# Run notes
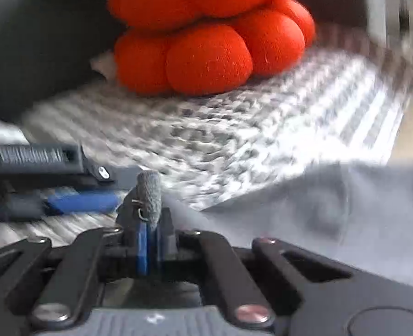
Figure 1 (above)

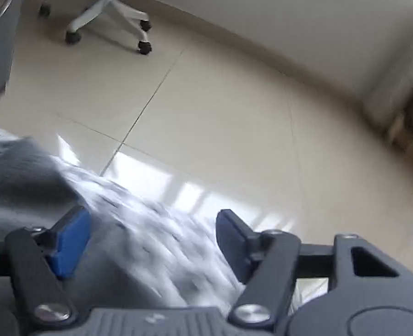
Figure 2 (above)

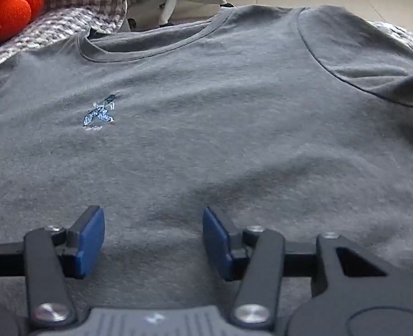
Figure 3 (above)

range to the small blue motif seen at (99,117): 26.3 cm
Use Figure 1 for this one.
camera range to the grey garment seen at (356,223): 23.5 cm
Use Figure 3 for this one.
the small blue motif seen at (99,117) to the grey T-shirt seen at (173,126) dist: 7.0 cm
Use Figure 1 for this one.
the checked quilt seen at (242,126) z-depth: 41.2 cm
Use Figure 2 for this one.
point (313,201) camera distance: 113.6 cm
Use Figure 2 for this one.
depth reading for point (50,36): 123.1 cm
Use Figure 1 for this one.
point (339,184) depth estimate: 26.3 cm
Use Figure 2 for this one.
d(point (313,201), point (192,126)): 49.6 cm
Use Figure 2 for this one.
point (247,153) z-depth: 118.5 cm
